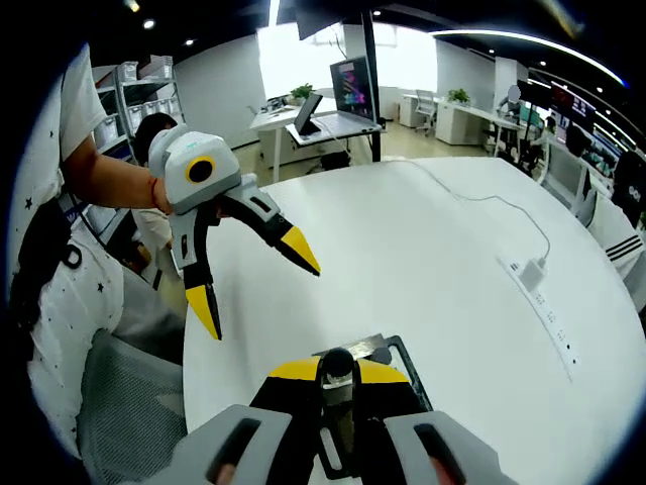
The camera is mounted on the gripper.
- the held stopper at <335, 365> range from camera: 0.4 feet
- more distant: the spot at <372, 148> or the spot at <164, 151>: the spot at <372, 148>
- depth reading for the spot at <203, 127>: 9.8 feet
